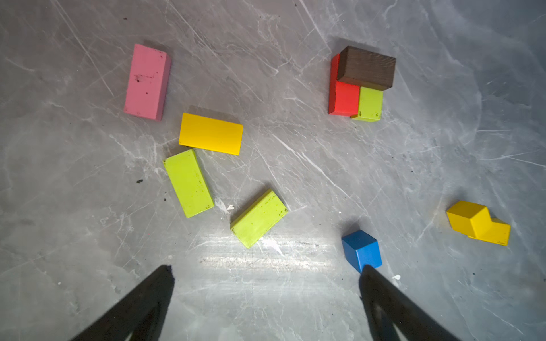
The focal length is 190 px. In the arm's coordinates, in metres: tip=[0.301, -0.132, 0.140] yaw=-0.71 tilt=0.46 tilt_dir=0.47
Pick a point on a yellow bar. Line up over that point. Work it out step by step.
Yellow bar: at (210, 133)
Going straight down, the gripper lands at: (244, 212)
Offset right in the image ~ -0.033 m
Offset up in the image ~ 0.078 m
Image right, in the arm's axes = (cos(yaw), sin(yaw)) = (cos(-0.71), sin(-0.71)) = (0.758, -0.652)
Image up, in the arm's axes = (-sin(yaw), cos(yaw)) = (0.652, 0.758)
Move = offset right * image right + offset up * image up = -0.033 * (0.758, -0.652) + 0.078 * (0.652, 0.758) = (0.026, 0.081) m
Target = tip + move = (0.301, -0.132) + (0.026, 0.081) = (0.327, -0.051) m
Distance to move = sqrt(0.026**2 + 0.081**2) = 0.085 m
Lined up before the move (within 0.02 m)? 0.085 >= 0.02, so no
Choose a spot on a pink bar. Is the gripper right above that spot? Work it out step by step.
Pink bar: at (147, 81)
Going straight down, the gripper lands at: (244, 212)
Offset right in the image ~ -0.089 m
Offset up in the image ~ 0.122 m
Image right, in the arm's axes = (cos(yaw), sin(yaw)) = (cos(-0.71), sin(-0.71)) = (0.758, -0.652)
Image up, in the arm's axes = (-sin(yaw), cos(yaw)) = (0.652, 0.758)
Move = offset right * image right + offset up * image up = -0.089 * (0.758, -0.652) + 0.122 * (0.652, 0.758) = (0.012, 0.151) m
Target = tip + move = (0.301, -0.132) + (0.012, 0.151) = (0.313, 0.019) m
Distance to move = sqrt(0.012**2 + 0.151**2) = 0.151 m
Lined up (within 0.02 m)? 0.151 >= 0.02, so no
